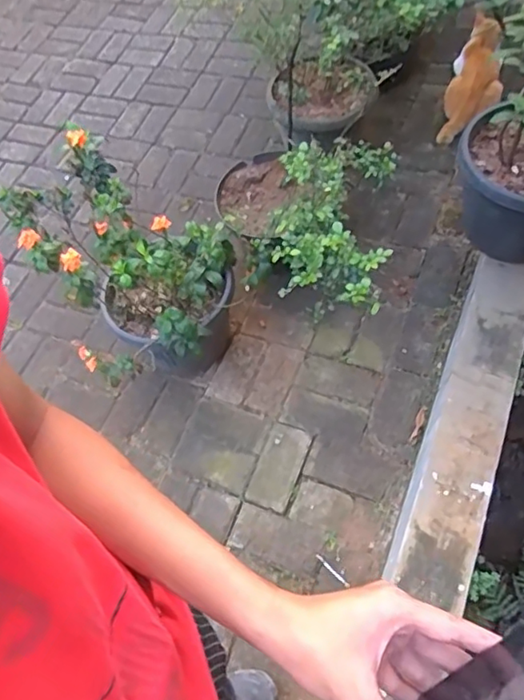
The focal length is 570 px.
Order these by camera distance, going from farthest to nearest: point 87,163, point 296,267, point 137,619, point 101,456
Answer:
point 87,163 > point 296,267 > point 101,456 > point 137,619

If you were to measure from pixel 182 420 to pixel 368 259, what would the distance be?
72.4 cm

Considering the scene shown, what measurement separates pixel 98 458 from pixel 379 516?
3.307ft

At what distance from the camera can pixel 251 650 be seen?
3.912 feet

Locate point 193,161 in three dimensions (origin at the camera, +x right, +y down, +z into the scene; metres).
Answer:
(-0.246, -0.674, 2.003)

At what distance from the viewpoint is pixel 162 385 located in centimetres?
155.3

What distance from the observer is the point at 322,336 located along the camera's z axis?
5.147 ft

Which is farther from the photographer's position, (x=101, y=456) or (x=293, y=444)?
(x=293, y=444)

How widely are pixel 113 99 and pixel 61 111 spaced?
0.711ft

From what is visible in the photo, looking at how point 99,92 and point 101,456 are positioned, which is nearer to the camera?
point 101,456

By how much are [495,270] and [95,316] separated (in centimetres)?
112.8

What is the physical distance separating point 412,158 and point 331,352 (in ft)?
2.509

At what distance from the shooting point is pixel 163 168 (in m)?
2.007

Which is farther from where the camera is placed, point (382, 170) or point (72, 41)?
point (72, 41)

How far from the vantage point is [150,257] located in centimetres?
102.0

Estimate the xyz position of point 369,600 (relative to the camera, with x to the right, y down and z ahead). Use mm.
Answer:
(66, 155, 360)

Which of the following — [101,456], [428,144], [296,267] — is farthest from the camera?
[428,144]

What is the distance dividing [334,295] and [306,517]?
51.6 cm

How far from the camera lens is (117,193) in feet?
3.258

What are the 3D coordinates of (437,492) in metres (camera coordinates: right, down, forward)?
(0.342, 0.278, 1.130)

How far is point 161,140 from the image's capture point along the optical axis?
2081 mm

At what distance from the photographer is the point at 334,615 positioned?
14.13 inches

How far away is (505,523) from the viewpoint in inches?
67.79
